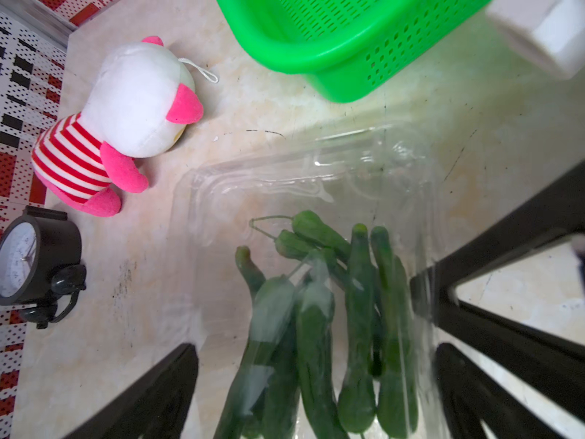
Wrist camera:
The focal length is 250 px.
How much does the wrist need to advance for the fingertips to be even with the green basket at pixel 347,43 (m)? approx. 0.093 meters
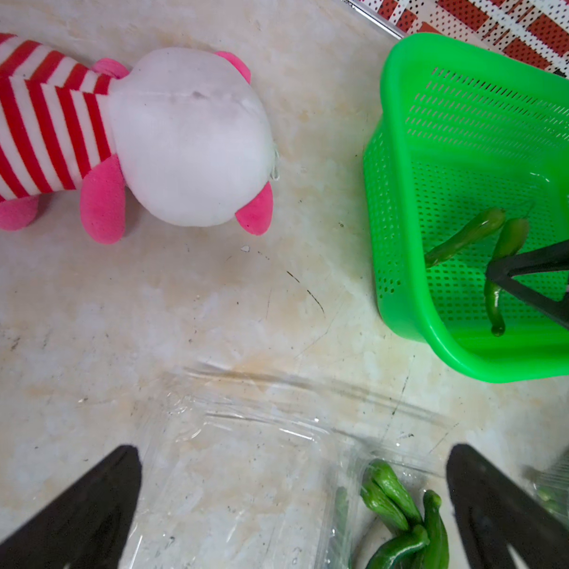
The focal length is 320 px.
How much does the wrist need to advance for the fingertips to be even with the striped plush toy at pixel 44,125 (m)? approx. 0.129 meters
